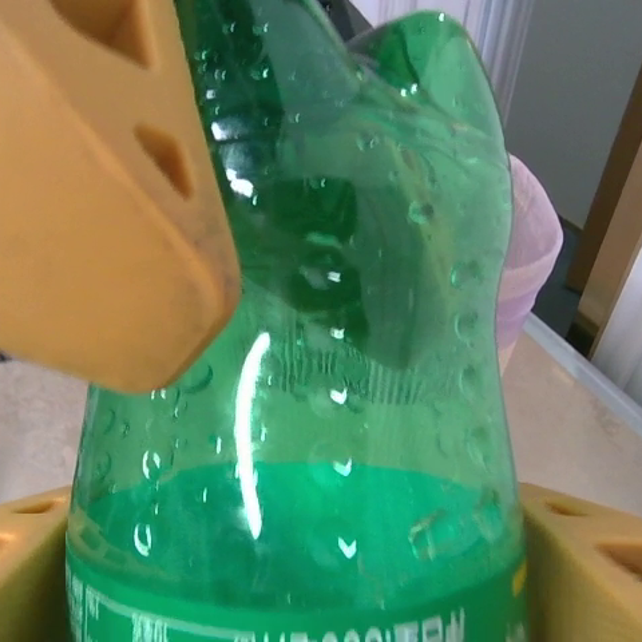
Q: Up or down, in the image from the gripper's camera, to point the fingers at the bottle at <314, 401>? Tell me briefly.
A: Up from the camera's view.
